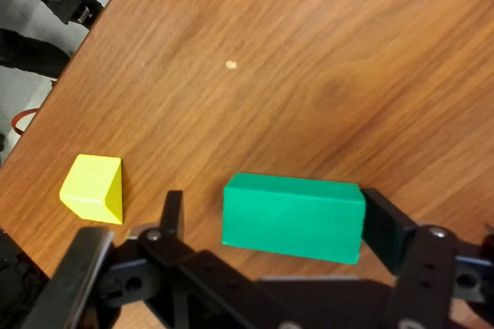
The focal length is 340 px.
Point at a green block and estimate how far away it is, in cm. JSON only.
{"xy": [291, 216], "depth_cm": 15.8}
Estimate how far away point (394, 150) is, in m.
0.167
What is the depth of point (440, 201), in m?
0.166
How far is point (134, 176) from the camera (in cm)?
20.8
